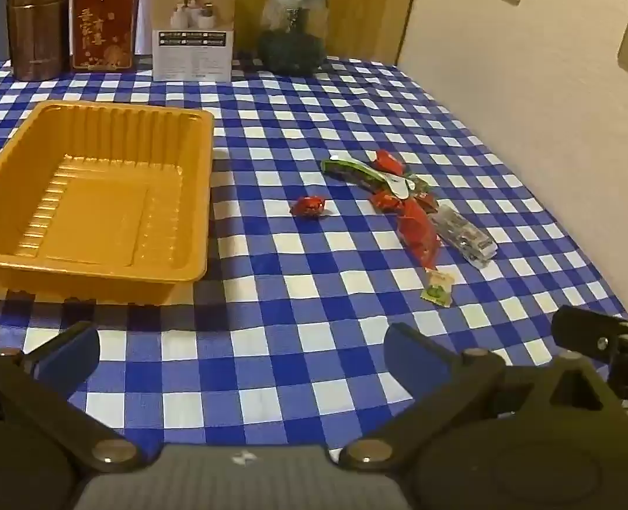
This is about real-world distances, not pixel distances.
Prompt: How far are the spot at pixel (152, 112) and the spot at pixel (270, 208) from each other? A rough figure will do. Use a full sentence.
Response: The spot at pixel (270, 208) lies at a distance from the spot at pixel (152, 112) of about 18 centimetres.

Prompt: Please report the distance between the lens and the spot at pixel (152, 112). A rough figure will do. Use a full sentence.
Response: The estimated depth of the spot at pixel (152, 112) from the camera is 46 centimetres.

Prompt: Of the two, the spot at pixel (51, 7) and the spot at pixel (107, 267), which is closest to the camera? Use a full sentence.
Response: Between the spot at pixel (51, 7) and the spot at pixel (107, 267), the one closer to the camera is the spot at pixel (107, 267).

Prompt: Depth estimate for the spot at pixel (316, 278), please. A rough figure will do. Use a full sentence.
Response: Relative to the camera, the spot at pixel (316, 278) sits at a depth of 40 centimetres.

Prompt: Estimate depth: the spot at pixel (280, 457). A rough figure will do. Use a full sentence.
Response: The picture puts the spot at pixel (280, 457) at a depth of 6 centimetres.

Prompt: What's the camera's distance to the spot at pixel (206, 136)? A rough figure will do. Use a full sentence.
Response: The camera sees the spot at pixel (206, 136) at a depth of 44 centimetres.

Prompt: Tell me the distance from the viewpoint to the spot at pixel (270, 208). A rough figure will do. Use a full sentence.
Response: The z-distance from the camera to the spot at pixel (270, 208) is 47 centimetres.

